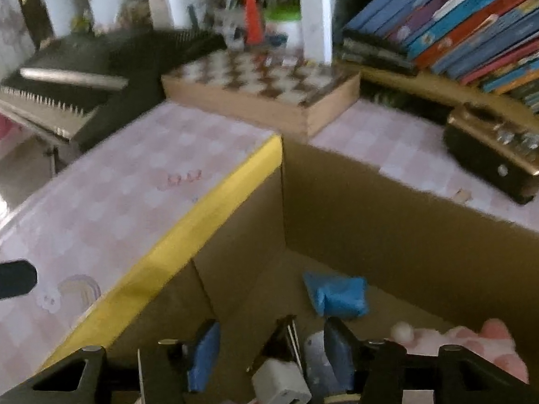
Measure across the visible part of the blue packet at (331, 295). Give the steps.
True span ≈ 4.3 cm
Opposite edges: (307, 293), (366, 299)
Span in the image = √((366 - 307)² + (299 - 293)²) = 59 px
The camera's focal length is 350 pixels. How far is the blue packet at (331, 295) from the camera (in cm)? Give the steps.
Distance from the camera = focal length · true span / span in the image = 350 · 4.3 / 59 = 25.5 cm
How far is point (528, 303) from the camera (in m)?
0.178
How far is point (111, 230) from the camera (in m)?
0.346
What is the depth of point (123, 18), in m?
0.835
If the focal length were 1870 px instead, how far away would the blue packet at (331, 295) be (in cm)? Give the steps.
Distance from the camera = focal length · true span / span in the image = 1870 · 4.3 / 59 = 136.3 cm
